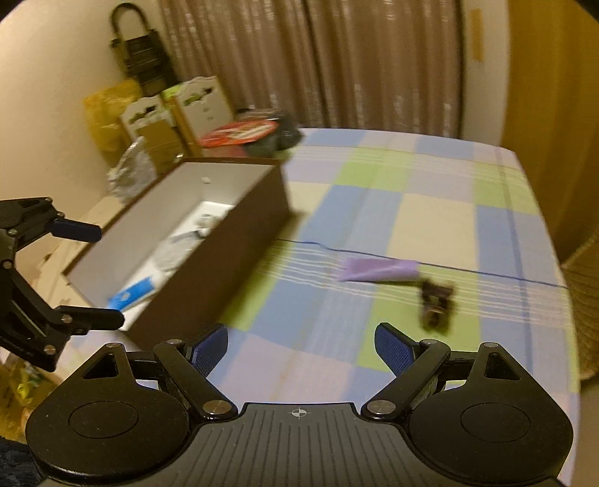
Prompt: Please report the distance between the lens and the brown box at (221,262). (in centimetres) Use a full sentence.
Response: In camera coordinates, the brown box at (221,262) has a depth of 35 cm.

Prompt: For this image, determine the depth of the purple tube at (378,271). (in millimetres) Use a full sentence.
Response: The estimated depth of the purple tube at (378,271) from the camera is 365 mm.

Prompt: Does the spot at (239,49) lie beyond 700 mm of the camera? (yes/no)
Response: yes

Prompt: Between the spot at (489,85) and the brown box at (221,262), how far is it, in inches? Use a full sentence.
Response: The segment joining the brown box at (221,262) and the spot at (489,85) has a length of 38 in.

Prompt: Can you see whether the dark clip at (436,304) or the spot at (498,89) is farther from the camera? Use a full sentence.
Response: Between the spot at (498,89) and the dark clip at (436,304), the one that lies farther from the camera is the spot at (498,89).

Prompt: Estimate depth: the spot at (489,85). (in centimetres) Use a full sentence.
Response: The spot at (489,85) lies at roughly 62 cm from the camera.

